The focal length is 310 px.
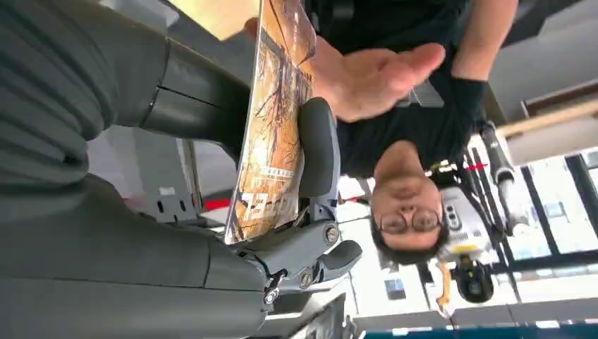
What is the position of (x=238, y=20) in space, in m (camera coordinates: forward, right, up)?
(0.535, -0.108, 0.267)

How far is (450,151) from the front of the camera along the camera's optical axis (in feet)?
2.929

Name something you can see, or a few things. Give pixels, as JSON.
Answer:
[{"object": "card", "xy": [271, 133]}]

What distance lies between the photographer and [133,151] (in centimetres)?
118.7

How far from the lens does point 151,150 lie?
4.046 ft

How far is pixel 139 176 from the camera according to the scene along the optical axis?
119.7cm

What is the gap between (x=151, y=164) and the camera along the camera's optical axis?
123.9cm

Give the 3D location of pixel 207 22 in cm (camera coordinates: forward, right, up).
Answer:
(52.2, -15.8, 25.6)

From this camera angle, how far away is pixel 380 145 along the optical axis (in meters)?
0.853

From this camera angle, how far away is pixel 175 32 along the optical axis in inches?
65.80

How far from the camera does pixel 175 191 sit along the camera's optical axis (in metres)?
1.346
